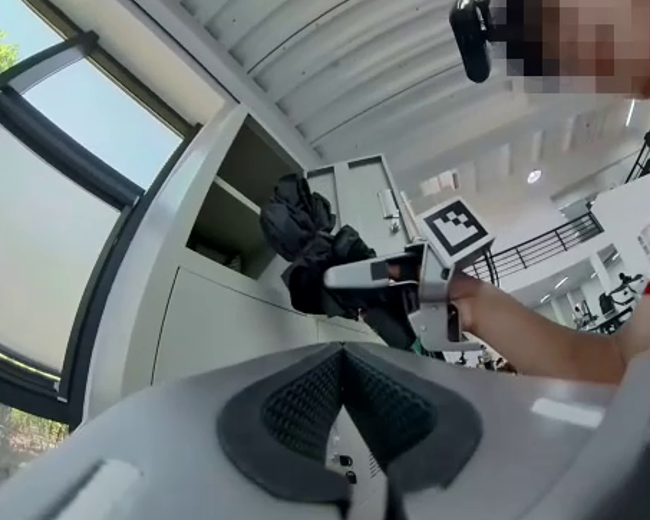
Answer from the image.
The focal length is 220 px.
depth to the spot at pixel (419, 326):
0.2 m
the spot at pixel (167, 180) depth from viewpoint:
0.9 m
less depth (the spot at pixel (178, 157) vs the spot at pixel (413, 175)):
the spot at pixel (178, 157)
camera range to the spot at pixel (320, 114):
1.4 m
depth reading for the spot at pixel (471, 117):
1.3 m
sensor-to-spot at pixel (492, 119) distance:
1.2 m
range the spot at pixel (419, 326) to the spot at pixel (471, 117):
2.0 m
